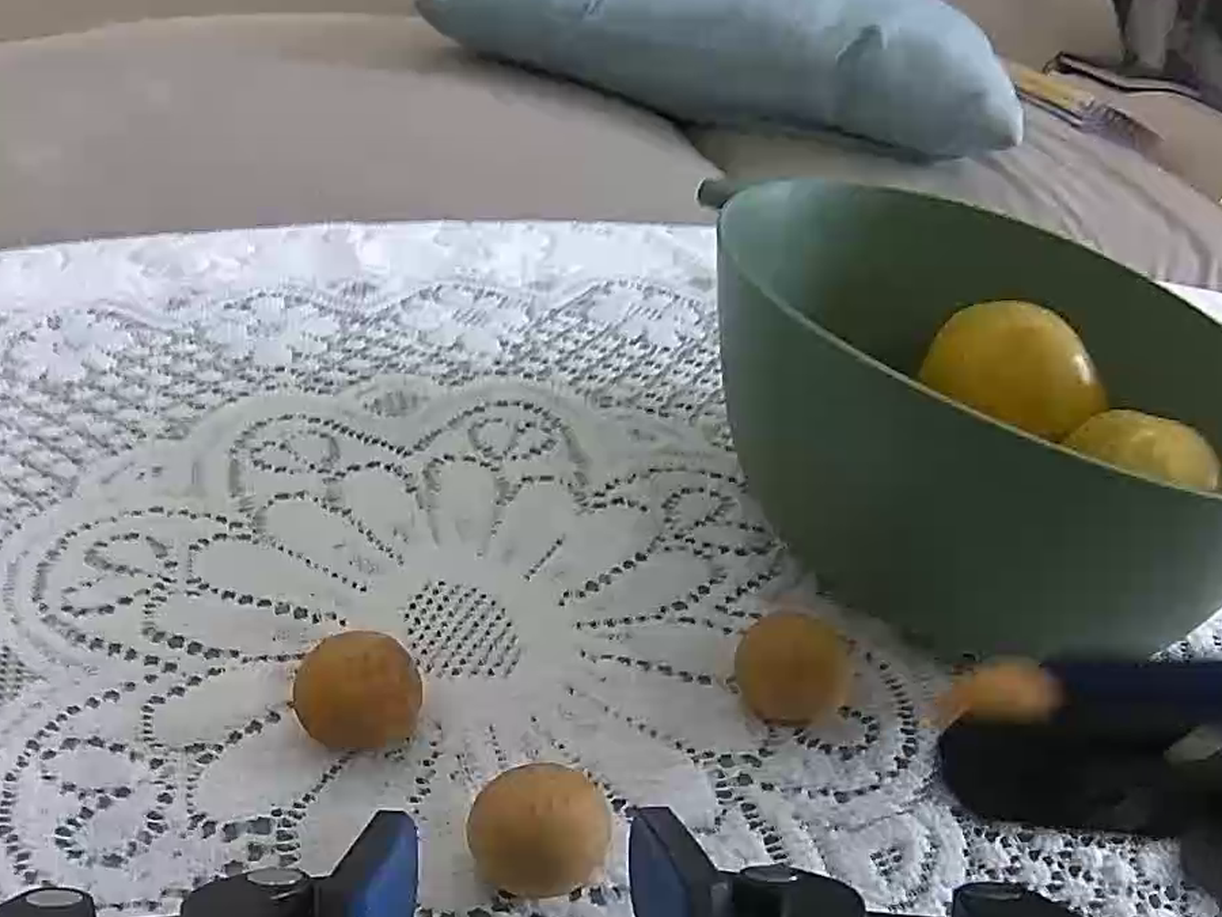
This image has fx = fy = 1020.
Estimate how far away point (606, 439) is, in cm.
32.6
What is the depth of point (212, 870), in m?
0.190
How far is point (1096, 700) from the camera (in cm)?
14.3
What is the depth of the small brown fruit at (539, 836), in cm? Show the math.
Physical span ~ 2.6 cm
Endpoints: (539, 762), (539, 900)
Span in the image = 900 - 762 = 138 px
Depth = focal length * physical span / span in the image = 1020 * 2.6 / 138 = 19.2 cm
